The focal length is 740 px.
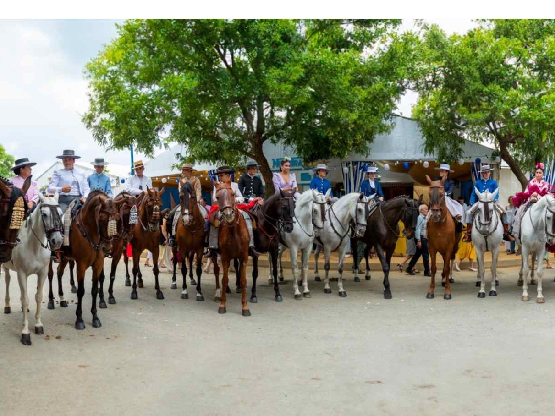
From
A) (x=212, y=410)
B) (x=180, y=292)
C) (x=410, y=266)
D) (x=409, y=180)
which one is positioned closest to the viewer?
(x=212, y=410)

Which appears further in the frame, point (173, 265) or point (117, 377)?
point (173, 265)

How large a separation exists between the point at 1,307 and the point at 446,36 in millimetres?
10822

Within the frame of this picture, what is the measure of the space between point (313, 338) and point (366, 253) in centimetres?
537

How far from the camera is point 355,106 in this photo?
48.5ft

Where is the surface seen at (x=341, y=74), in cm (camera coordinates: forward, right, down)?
(1407, 123, -254)

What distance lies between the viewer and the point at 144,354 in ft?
25.3

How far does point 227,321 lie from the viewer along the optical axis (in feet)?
31.3

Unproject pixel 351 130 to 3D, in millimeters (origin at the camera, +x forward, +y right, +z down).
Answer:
(15713, 1584, -1657)

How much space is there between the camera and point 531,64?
15.9 metres

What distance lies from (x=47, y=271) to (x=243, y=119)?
650 cm

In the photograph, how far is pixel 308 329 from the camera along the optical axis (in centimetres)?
899

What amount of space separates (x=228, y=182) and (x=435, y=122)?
6847 mm

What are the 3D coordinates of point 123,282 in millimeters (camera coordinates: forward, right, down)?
(13079, -2641, 1301)

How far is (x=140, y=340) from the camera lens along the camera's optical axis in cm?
837

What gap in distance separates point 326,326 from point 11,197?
401 cm

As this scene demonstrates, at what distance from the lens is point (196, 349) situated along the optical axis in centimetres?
794

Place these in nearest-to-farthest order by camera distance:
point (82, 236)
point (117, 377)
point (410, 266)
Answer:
1. point (117, 377)
2. point (82, 236)
3. point (410, 266)

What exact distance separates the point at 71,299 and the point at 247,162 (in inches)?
252

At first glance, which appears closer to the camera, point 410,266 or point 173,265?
point 173,265

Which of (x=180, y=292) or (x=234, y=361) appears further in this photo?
(x=180, y=292)

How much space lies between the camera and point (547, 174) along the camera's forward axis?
57.6 feet

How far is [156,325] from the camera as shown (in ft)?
30.5
